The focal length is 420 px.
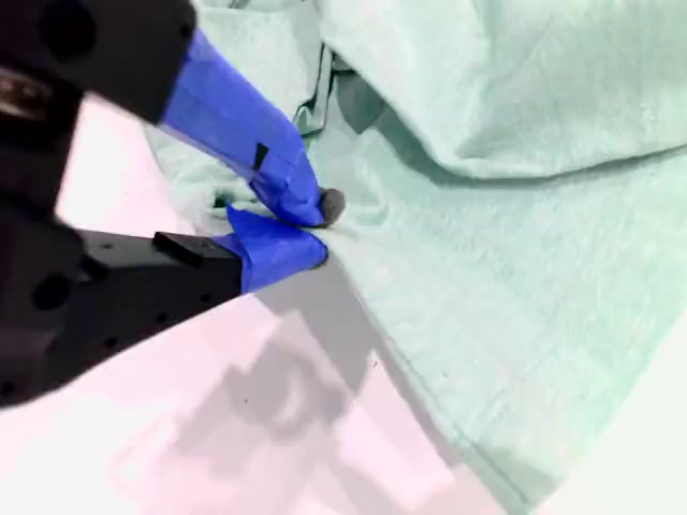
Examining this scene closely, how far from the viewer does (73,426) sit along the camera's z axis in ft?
0.518

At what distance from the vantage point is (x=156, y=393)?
0.484ft

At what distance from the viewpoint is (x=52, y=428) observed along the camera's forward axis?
16.2 centimetres

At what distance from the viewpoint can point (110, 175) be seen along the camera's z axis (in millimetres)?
183

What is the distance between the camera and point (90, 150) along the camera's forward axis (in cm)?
19.2

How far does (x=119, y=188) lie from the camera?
17.9 centimetres

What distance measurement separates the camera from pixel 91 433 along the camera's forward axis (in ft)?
0.503

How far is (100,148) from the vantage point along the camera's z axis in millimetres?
190
